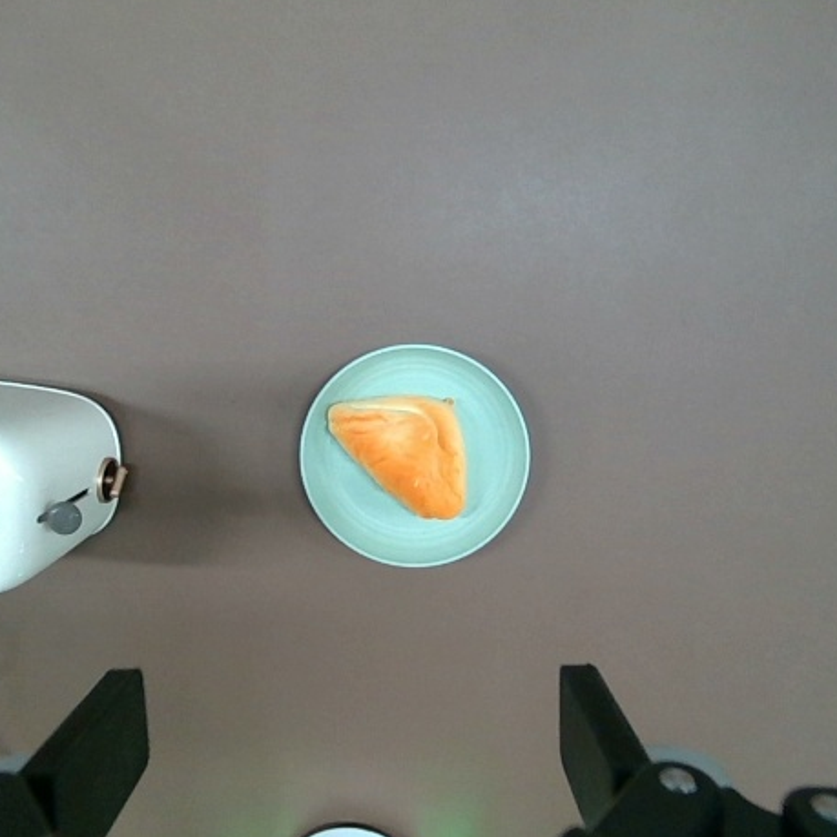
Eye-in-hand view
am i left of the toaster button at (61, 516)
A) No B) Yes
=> A
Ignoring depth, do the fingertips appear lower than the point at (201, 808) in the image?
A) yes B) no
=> B
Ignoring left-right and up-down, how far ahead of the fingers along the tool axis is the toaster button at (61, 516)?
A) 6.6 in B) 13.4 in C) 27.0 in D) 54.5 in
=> B
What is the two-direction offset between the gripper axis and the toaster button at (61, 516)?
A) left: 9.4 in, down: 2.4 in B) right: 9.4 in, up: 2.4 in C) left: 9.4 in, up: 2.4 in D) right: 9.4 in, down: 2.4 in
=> A
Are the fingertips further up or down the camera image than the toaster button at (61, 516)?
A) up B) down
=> B
